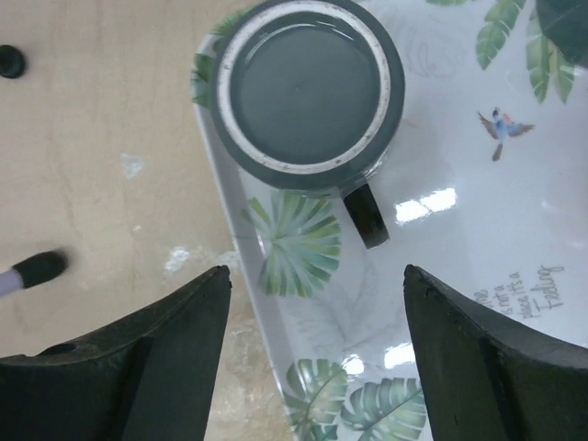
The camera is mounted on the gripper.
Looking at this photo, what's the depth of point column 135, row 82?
~267 mm

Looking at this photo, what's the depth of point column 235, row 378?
~274 mm

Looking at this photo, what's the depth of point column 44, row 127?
~277 mm

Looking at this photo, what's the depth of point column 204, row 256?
~270 mm

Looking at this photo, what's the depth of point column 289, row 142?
~167 mm

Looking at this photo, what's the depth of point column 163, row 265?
~274 mm

